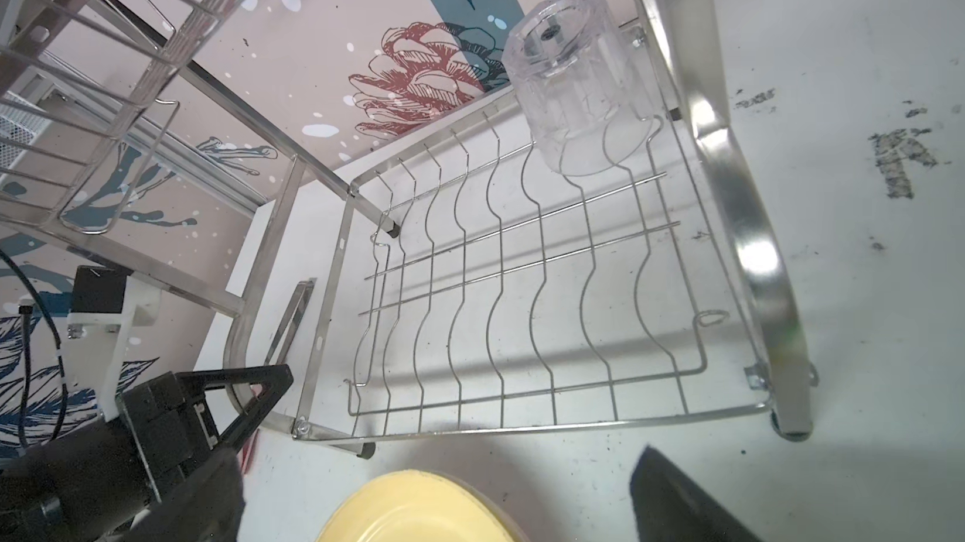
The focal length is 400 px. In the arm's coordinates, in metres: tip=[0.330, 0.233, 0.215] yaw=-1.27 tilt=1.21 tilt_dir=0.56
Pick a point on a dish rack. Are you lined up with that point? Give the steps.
Dish rack: at (485, 250)
Where the gripper would land if lowered vertically: (636, 527)
Gap right in the image ≈ -0.074 m
Gap up in the image ≈ 0.214 m
Image right, in the arm's axes = (cos(yaw), sin(yaw)) = (cos(-1.27), sin(-1.27)) = (0.296, -0.955)
Image up, in the arm's axes = (-sin(yaw), cos(yaw)) = (0.955, 0.296)
Move = gap right × image right + gap up × image up = -0.074 × (0.296, -0.955) + 0.214 × (0.955, 0.296) = (0.182, 0.134) m
Goal = tip + move = (0.330, 0.233) + (0.182, 0.134) = (0.512, 0.367) m
Length of the move = √(0.182² + 0.134²) = 0.226 m
Lined up (within 0.02 m)? 0.226 ≥ 0.02, so no
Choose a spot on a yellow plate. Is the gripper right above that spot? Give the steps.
Yellow plate: at (411, 539)
Where the gripper would land if lowered vertically: (636, 527)
Gap right in the image ≈ -0.141 m
Gap up in the image ≈ -0.001 m
Image right, in the arm's axes = (cos(yaw), sin(yaw)) = (cos(-1.27), sin(-1.27)) = (0.296, -0.955)
Image up, in the arm's axes = (-sin(yaw), cos(yaw)) = (0.955, 0.296)
Move = gap right × image right + gap up × image up = -0.141 × (0.296, -0.955) + (-0.001) × (0.955, 0.296) = (-0.043, 0.134) m
Goal = tip + move = (0.330, 0.233) + (-0.043, 0.134) = (0.287, 0.367) m
Length of the move = √((-0.043)² + 0.134²) = 0.141 m
Lined up (within 0.02 m)? 0.141 ≥ 0.02, so no
